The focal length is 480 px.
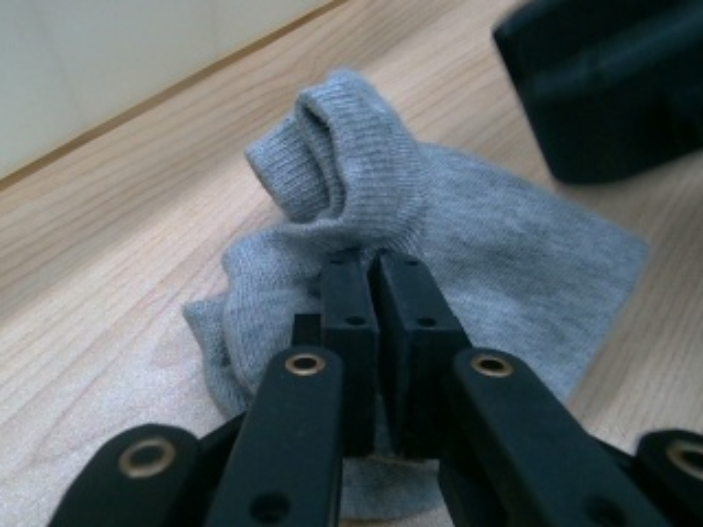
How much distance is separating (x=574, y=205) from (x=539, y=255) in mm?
32

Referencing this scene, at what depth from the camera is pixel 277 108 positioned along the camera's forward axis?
17.3cm

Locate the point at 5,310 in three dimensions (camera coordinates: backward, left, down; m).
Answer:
(-0.116, 0.088, 0.012)

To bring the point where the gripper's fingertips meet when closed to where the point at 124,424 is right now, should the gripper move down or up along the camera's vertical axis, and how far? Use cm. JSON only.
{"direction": "down", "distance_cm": 2.8}

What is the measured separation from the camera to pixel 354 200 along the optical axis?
9.9 cm

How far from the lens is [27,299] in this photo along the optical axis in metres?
0.118

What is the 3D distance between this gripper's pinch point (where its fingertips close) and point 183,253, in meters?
0.054

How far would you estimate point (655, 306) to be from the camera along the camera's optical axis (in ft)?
0.451

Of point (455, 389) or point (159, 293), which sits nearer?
point (455, 389)

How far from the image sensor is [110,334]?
0.115 metres

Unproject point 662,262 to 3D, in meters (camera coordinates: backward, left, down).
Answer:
(-0.148, -0.093, 0.000)

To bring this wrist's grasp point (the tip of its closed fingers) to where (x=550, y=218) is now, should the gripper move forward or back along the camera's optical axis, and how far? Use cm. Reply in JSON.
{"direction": "forward", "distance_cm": 2.6}

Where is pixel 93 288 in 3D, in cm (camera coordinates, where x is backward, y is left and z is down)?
(-12.2, 6.9, 0.7)

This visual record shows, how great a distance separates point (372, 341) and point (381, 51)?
162 mm

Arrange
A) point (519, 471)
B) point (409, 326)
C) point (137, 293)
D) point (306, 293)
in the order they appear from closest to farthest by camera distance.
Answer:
point (519, 471) < point (409, 326) < point (306, 293) < point (137, 293)

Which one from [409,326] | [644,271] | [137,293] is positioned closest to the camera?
[409,326]

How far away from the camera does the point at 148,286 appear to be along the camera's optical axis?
0.124 m

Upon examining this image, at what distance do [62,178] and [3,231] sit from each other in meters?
0.024

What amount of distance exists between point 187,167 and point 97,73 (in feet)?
0.125

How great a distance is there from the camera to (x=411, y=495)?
0.288 ft

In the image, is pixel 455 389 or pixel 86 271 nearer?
pixel 455 389

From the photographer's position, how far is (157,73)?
0.519 ft

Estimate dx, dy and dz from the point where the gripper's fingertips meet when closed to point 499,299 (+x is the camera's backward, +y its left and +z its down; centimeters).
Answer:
(-0.6, -3.4, 0.1)

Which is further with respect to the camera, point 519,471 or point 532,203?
point 532,203

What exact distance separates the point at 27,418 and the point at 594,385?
132mm

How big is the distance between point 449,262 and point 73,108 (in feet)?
0.396

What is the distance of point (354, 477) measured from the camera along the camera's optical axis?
0.088m
